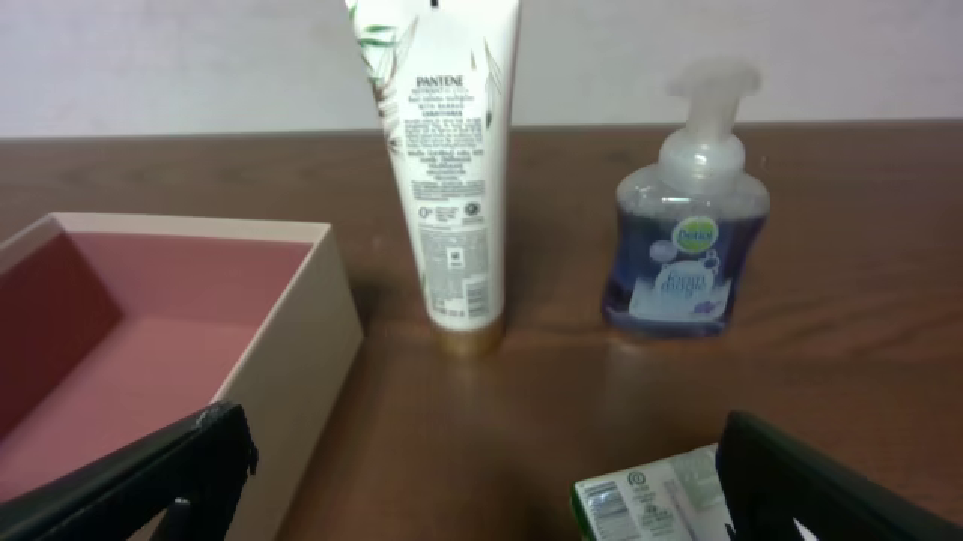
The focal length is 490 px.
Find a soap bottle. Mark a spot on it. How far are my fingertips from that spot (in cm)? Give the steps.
Where the fingertips would meet: at (476, 447), depth ≈ 9.5 cm
Soap bottle: at (685, 226), depth ≈ 25.7 cm
Ahead = object depth − fingertip depth = 25.7 − 9.5 = 16.2 cm
Right of the fingertips ≈ 11.0 cm
Down from the fingertips ≈ -5.7 cm
Total distance = √(ahead² + right² + down²) = √(16.2² + 11.0² + (-5.7)²) = 20.4 cm
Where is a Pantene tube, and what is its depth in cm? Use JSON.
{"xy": [447, 166], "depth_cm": 23.6}
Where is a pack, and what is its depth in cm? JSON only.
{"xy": [655, 504], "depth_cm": 20.9}
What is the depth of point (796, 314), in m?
0.33
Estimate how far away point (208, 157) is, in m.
0.57
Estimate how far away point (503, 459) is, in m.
0.26
